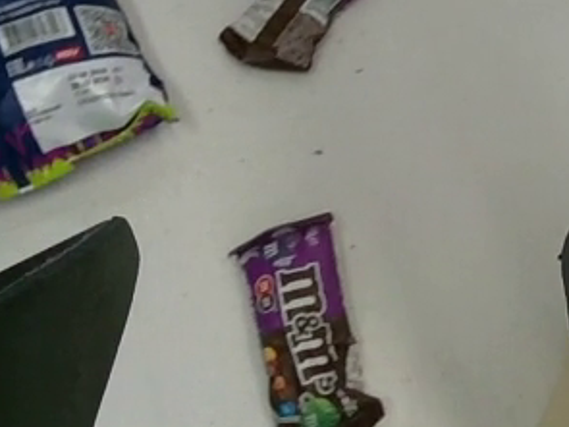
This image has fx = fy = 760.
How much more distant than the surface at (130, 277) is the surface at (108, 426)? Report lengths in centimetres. Roughly 26.3 cm
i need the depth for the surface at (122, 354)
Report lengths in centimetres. Roughly 42.9 cm
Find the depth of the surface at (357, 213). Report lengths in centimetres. Roughly 44.7 cm
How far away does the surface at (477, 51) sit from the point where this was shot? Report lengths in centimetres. Roughly 47.4 cm
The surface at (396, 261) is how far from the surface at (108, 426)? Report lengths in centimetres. Roughly 17.8 cm
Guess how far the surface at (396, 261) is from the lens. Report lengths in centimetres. Roughly 43.7 cm
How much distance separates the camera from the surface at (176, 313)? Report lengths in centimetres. Roughly 43.5 cm
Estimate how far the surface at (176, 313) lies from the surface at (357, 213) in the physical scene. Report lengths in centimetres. Roughly 11.7 cm
